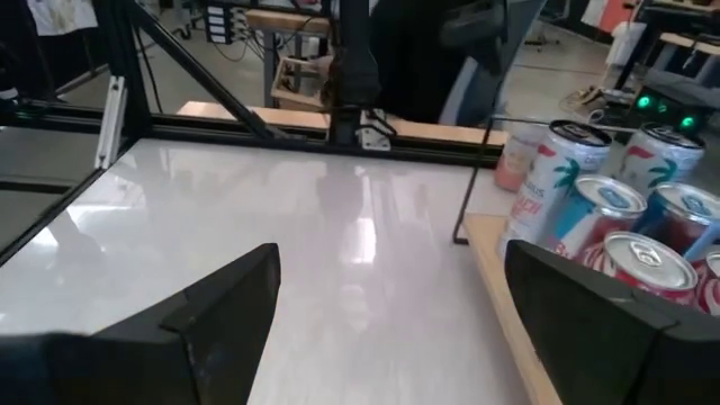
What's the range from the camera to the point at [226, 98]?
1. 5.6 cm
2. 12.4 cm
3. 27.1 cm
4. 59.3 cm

4

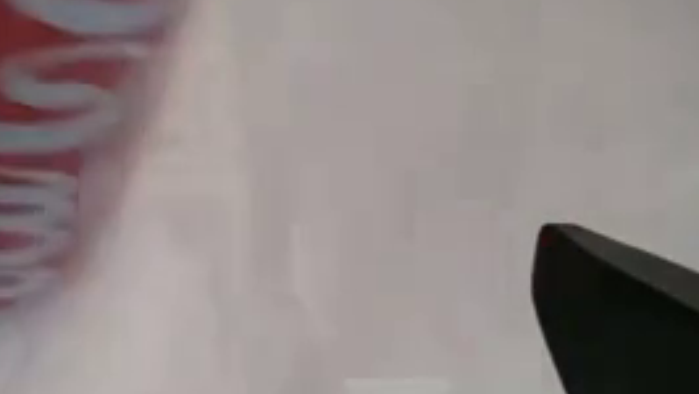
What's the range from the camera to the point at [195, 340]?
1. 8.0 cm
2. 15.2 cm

2

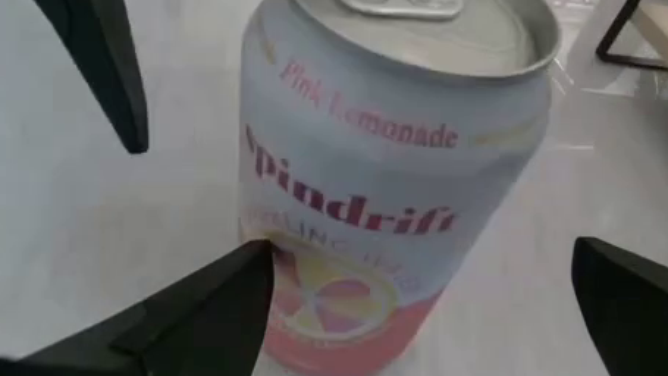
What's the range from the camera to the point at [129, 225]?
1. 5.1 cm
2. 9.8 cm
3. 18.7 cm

3

